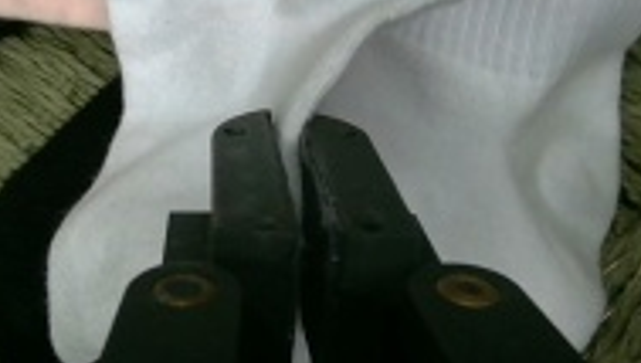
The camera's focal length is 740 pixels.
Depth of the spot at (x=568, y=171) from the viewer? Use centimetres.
18.4 cm
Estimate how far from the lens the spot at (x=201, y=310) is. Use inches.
2.7 in
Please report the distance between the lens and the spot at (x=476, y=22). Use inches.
6.3 in
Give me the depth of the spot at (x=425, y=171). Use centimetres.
15.5 cm
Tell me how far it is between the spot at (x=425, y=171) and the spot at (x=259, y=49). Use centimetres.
4.2 cm
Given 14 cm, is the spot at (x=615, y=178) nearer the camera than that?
nope
